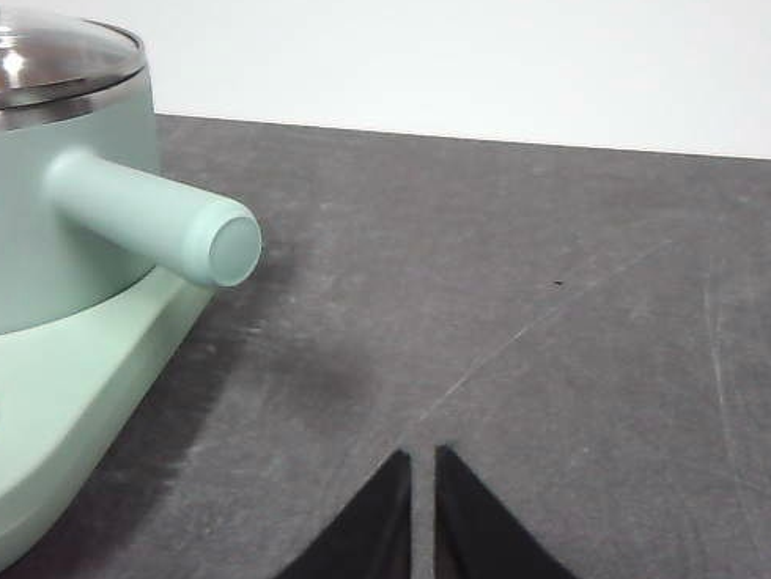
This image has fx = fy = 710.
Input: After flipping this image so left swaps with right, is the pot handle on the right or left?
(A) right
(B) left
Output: A
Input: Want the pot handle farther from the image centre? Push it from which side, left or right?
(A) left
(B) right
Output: B
